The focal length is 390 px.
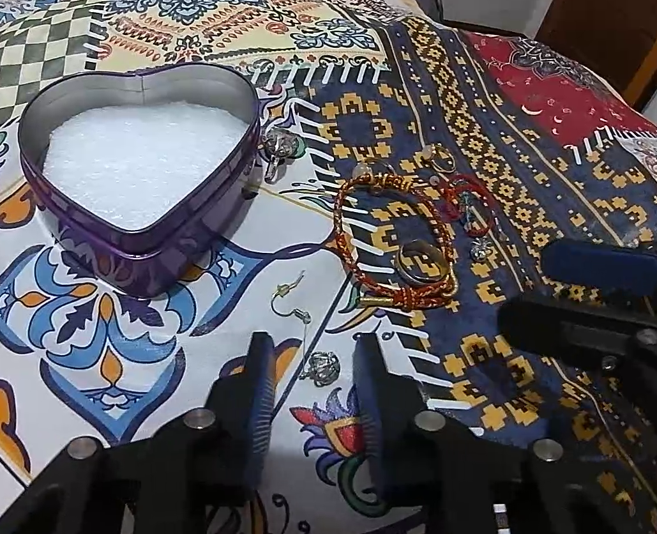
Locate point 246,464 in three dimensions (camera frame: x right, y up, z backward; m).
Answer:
(-0.016, -0.040, -0.070)

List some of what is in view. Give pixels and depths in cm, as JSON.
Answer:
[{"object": "bedspread", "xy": [124, 347], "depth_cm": 11.0}, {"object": "small silver stud", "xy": [322, 366], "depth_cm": 12.4}]

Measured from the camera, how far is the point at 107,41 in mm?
175

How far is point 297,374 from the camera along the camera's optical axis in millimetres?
122

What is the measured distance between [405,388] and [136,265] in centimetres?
8.4

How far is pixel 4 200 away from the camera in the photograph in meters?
0.123

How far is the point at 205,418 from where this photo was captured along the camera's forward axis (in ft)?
0.254

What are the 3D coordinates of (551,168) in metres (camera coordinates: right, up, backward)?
(0.132, 0.056, -0.199)

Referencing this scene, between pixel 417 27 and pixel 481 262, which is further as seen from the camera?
pixel 417 27

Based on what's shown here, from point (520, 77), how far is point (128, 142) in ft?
0.881

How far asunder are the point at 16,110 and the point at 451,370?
243 mm

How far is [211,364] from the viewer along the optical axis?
0.115m

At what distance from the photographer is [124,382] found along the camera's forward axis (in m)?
0.103

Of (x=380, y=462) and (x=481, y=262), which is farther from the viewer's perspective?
(x=481, y=262)

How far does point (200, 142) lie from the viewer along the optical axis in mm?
136

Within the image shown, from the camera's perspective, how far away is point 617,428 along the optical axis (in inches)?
4.71

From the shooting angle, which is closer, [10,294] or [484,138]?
[10,294]

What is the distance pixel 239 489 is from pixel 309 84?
0.611ft
